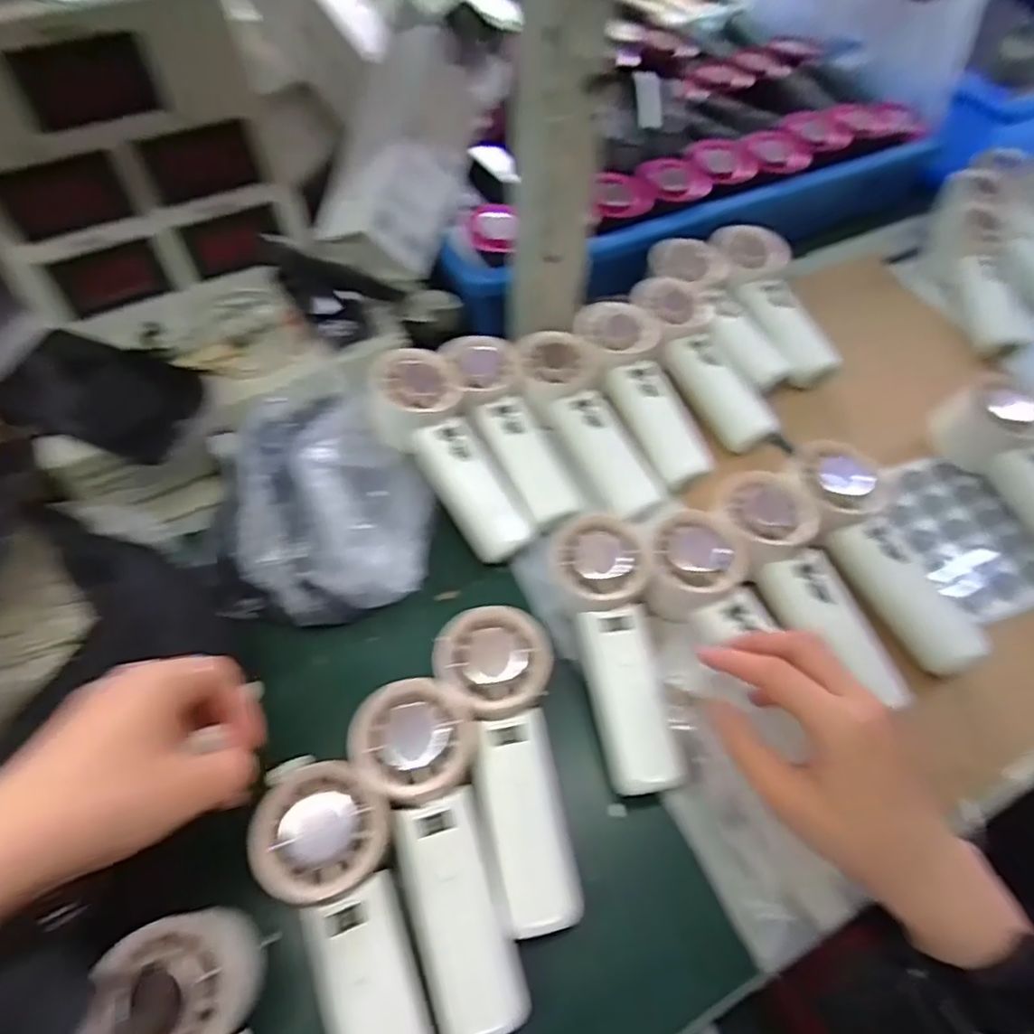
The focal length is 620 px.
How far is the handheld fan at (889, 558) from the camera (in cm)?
40.0
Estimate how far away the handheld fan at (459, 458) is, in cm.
43.3
